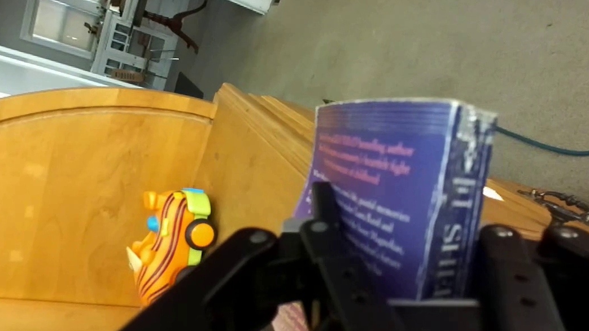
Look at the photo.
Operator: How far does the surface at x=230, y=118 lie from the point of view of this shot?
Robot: about 43.0 cm
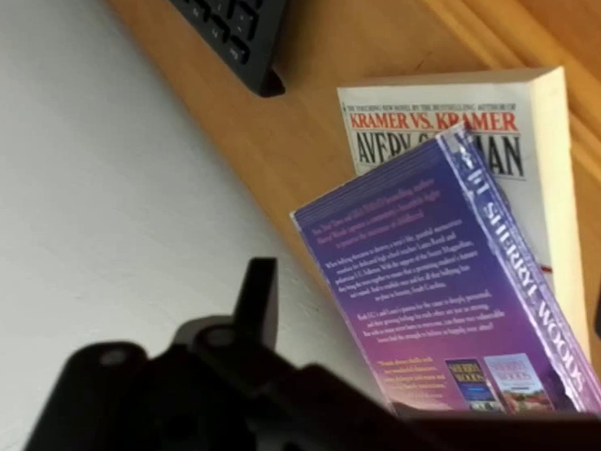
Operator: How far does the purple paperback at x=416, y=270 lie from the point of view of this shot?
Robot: about 23.9 cm
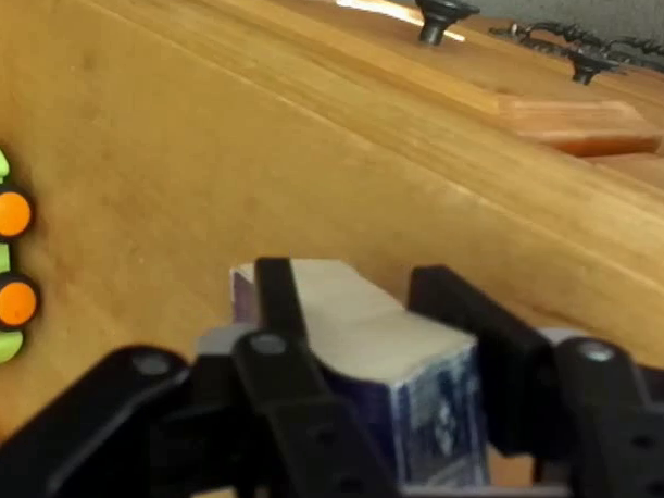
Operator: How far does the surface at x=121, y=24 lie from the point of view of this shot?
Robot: about 31.4 cm
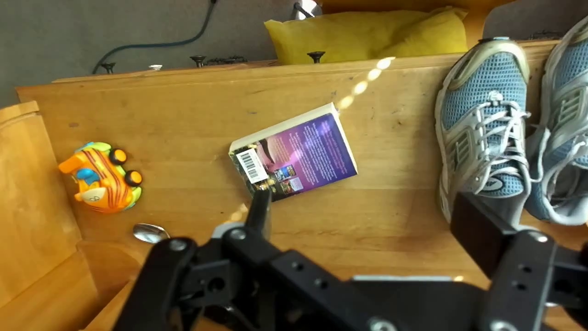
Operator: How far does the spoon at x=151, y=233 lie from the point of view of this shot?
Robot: about 60.7 cm
